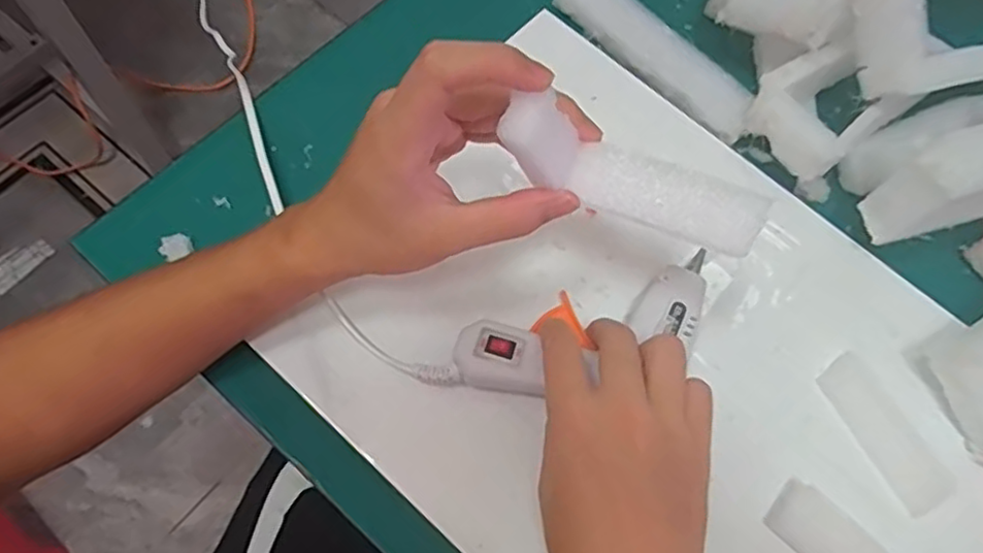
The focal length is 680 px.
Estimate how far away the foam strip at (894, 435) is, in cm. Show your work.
Edge pixels: (832, 361), (939, 504)
Physical size ≈ 10.1 cm
Apparent size = √((939 − 832)² + (504 − 361)²) = 179 px
Depth = focal length × physical size / apparent size = 680 × 10.1 / 179 = 38.4 cm
